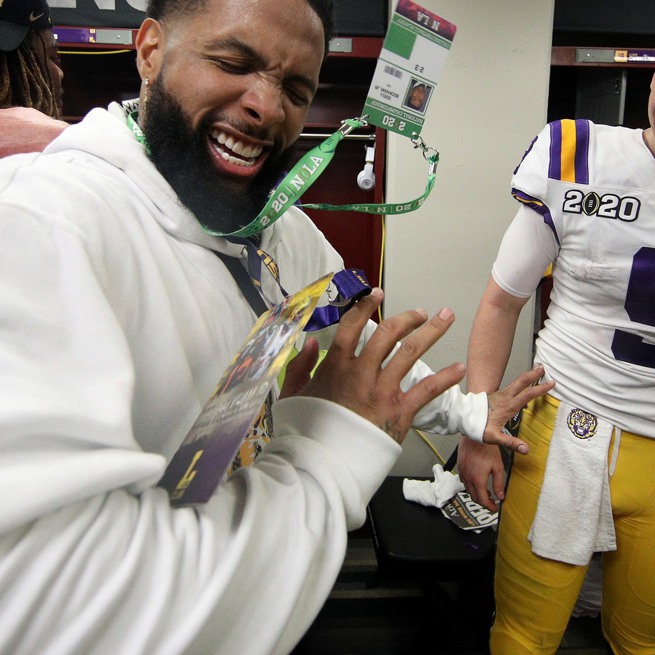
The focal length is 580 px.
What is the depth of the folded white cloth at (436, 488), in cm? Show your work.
Edges: (407, 500), (457, 475)
Actual size ≈ 18.9 cm
Apparent size = √((457 − 407)² + (500 − 475)²) = 56 px
Depth = focal length × actual size / apparent size = 580 × 18.9 / 56 = 195.8 cm
